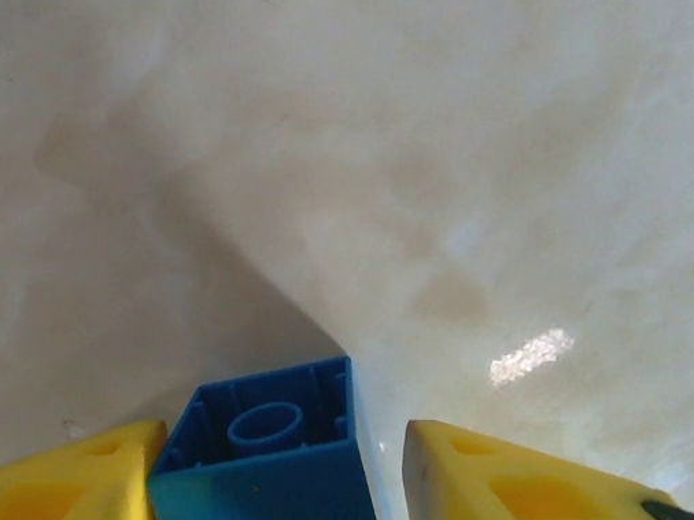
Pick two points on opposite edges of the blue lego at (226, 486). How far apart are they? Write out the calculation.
Actual size: about 3.1 cm
Endpoints: (152, 500), (362, 461)
Apparent size = sqrt((362 - 152)^2 + (500 - 461)^2) = 214 px
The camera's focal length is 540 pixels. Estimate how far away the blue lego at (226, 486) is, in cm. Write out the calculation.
Distance from the camera = focal length * actual size / apparent size = 540 * 3.1 / 214 = 7.8 cm
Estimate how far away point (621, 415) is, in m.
0.102
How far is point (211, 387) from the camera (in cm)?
10.0
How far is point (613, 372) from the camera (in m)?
0.101
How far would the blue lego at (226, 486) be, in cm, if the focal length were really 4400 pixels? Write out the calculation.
Distance from the camera = focal length * actual size / apparent size = 4400 * 3.1 / 214 = 63.7 cm
